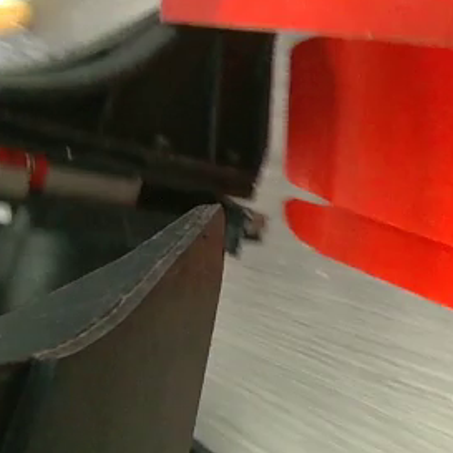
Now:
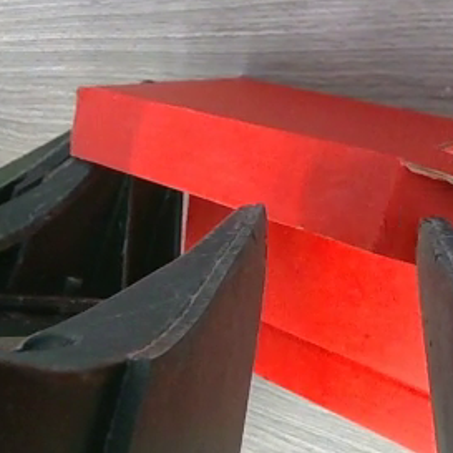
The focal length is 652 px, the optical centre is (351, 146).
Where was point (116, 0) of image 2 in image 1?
out of view
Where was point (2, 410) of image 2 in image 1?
on the gripper
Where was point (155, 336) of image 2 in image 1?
on the gripper
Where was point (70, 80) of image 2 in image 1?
hidden
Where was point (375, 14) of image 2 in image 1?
out of view
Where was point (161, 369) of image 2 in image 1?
on the gripper
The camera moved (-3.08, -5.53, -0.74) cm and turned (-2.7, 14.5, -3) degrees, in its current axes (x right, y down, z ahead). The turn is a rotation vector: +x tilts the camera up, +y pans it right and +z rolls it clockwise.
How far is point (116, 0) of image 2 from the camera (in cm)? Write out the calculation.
Same point in image 1: out of view, so can't triangulate
Depth ≈ 31.7 cm
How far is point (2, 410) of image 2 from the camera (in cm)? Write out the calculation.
Same point in image 1: it moves with the camera, so can't triangulate
Depth ≈ 4.3 cm
